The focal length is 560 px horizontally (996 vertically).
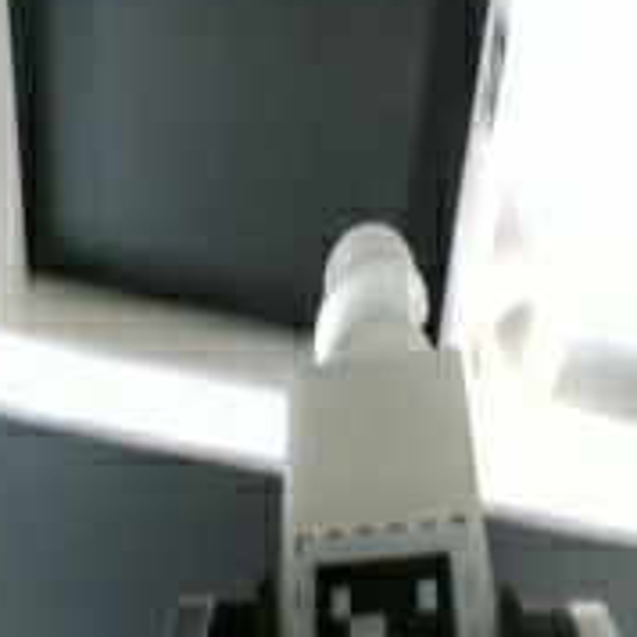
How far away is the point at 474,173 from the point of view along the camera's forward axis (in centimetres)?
22.5

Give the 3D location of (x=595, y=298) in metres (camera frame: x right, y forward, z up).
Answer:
(0.121, 0.240, 0.005)

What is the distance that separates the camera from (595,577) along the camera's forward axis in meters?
0.279

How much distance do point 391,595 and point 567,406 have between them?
200 mm

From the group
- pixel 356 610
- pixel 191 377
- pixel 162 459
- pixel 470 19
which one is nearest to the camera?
pixel 356 610

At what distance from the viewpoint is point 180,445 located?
271 mm

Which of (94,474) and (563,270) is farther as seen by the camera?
(94,474)

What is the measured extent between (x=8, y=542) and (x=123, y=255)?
0.112 m

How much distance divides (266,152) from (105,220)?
0.071 meters

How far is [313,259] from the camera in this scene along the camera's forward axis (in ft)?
0.807

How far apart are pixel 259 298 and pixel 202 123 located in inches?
1.89

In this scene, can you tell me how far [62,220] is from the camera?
24.8 centimetres

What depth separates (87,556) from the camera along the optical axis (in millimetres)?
290

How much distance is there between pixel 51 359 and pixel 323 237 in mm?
116

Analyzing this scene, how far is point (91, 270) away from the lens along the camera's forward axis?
253 mm

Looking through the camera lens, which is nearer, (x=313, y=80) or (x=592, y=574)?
(x=313, y=80)

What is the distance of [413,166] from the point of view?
23.3 cm

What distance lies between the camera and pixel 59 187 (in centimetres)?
24.5

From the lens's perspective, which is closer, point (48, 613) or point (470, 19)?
point (470, 19)

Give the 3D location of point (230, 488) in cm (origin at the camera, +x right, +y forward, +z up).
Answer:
(-4.2, 27.7, -4.7)

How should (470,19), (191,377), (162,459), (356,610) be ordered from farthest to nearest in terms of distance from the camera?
1. (162,459)
2. (191,377)
3. (470,19)
4. (356,610)

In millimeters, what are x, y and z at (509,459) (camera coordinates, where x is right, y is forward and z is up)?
(81, 234, -34)

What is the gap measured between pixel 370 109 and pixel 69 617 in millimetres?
214
